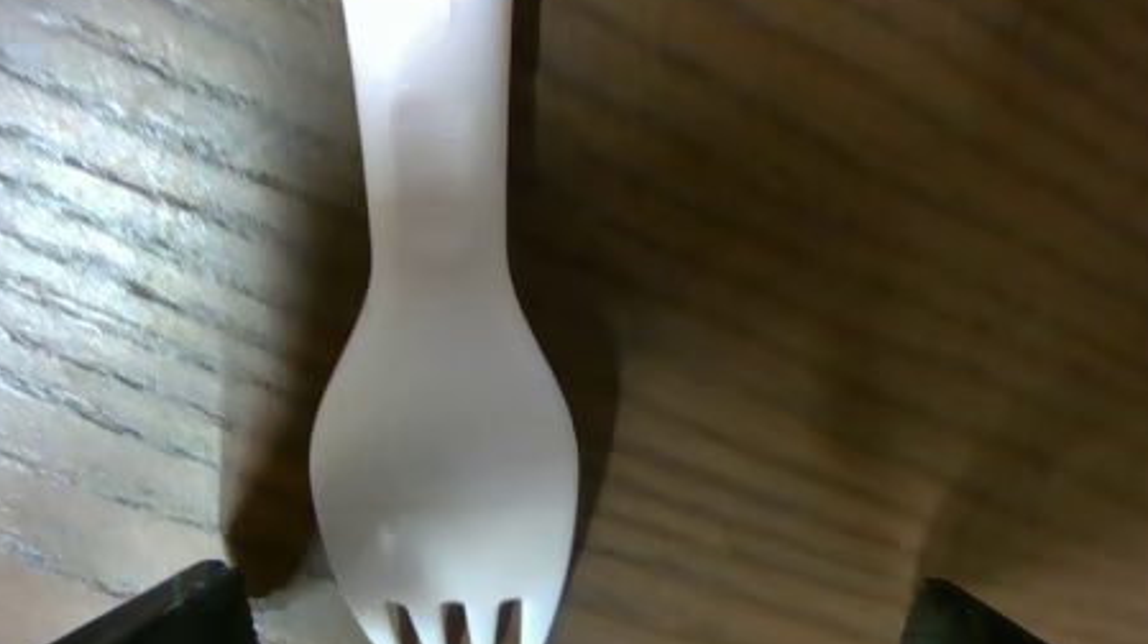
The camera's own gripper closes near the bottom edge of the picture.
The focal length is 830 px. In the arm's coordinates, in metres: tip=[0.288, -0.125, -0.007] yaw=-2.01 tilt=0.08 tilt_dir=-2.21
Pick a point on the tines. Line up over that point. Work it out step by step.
Tines: pixel (451, 624)
Where the gripper would land: (562, 624)
Error right in the picture ≈ -0.013 m
Error up in the picture ≈ -0.002 m
Picture right, in the arm's axes = (cos(yaw), sin(yaw)) = (cos(-2.01), sin(-2.01)) = (-0.425, -0.905)
Picture up, in the arm's axes = (-sin(yaw), cos(yaw)) = (0.905, -0.425)
Move = error right · picture right + error up · picture up = -0.013 · (-0.425, -0.905) + (-0.002) · (0.905, -0.425) = (0.004, 0.013) m
Target = tip + move = (0.288, -0.125) + (0.004, 0.013) = (0.292, -0.112) m
Distance to move = √(0.004² + 0.013²) = 0.014 m
Already lined up (within 0.02 m)? 0.014 < 0.02, so yes
